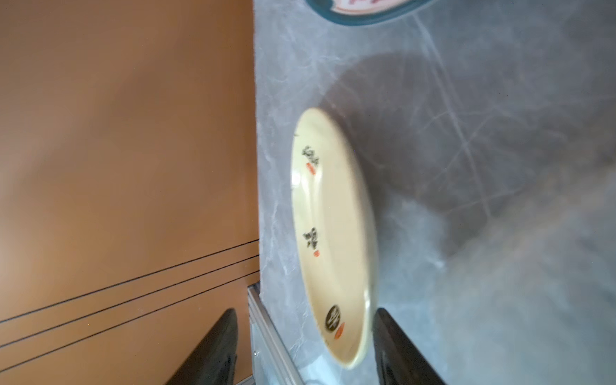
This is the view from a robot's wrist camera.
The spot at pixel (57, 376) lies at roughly 35.8 cm from the camera.
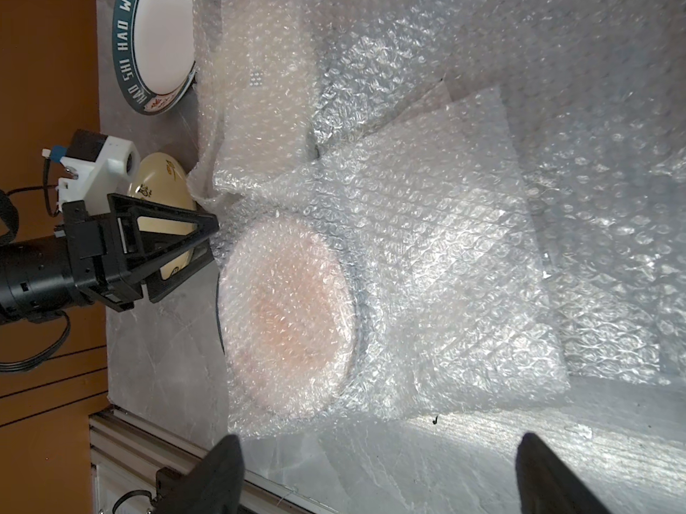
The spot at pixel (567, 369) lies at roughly 22.0 cm from the camera.
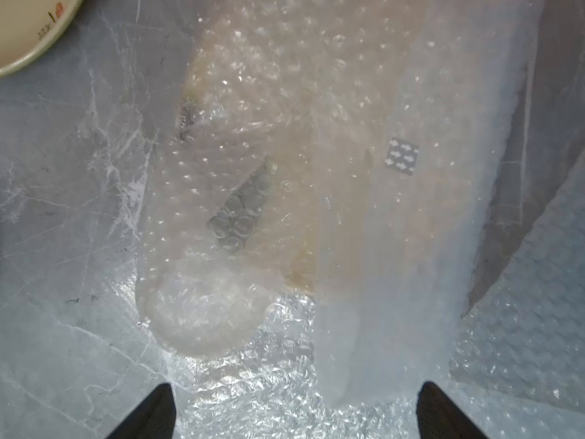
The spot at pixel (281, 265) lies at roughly 18.4 cm from the camera.
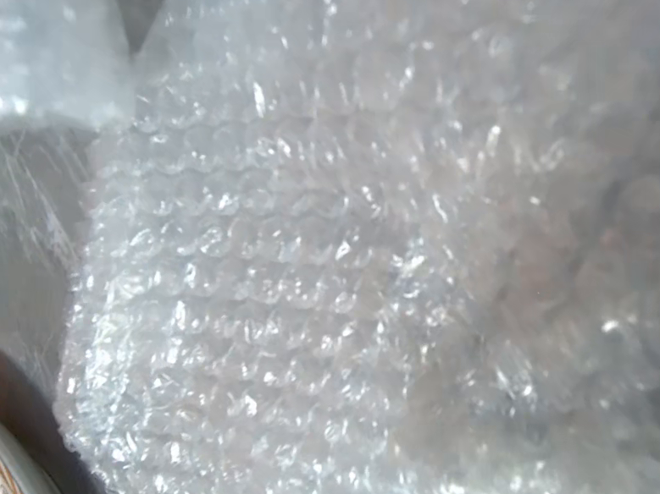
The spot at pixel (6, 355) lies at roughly 29.3 cm from the camera.
